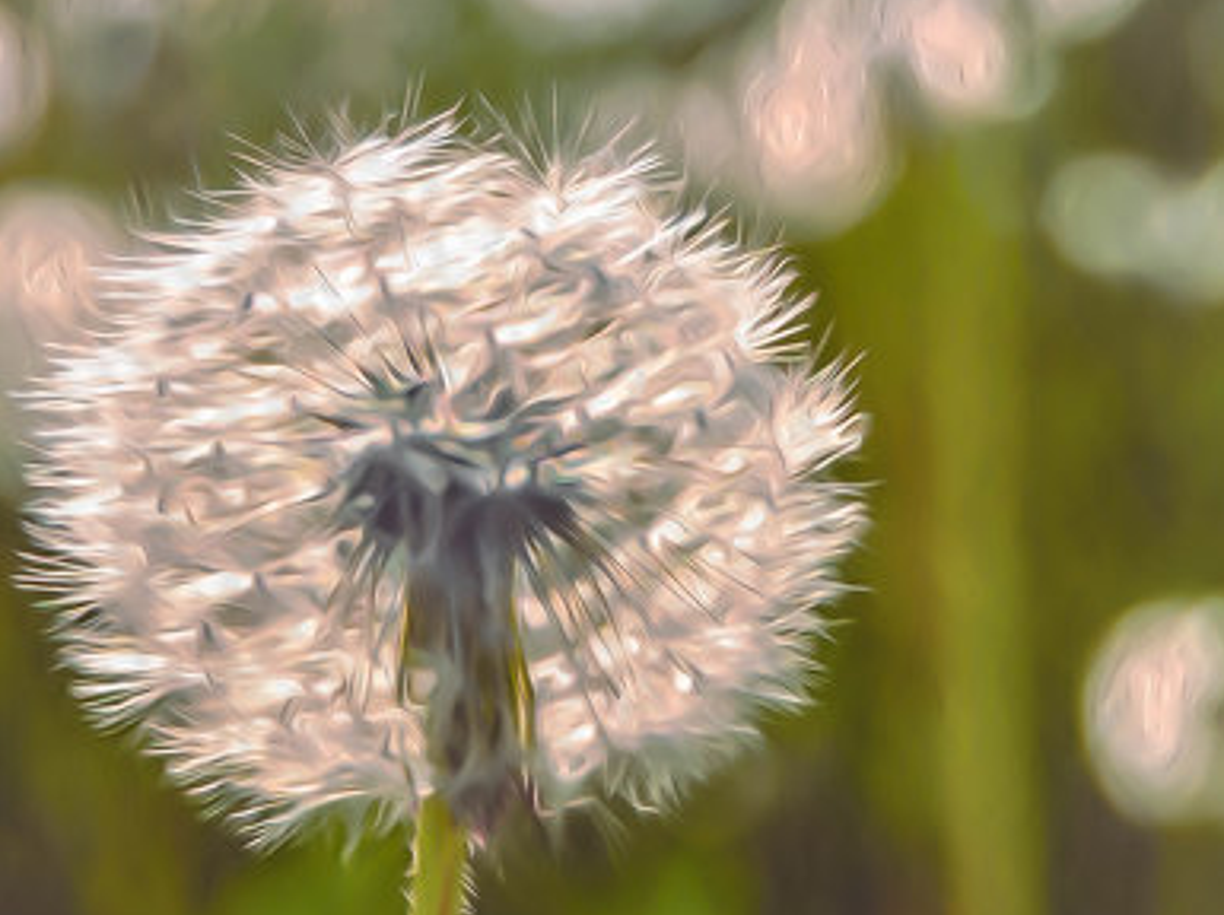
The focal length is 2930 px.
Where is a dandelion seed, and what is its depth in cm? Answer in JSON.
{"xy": [443, 484], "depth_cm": 15.8}
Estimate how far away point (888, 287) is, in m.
0.161
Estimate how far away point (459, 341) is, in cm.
15.7
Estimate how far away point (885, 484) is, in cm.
16.1
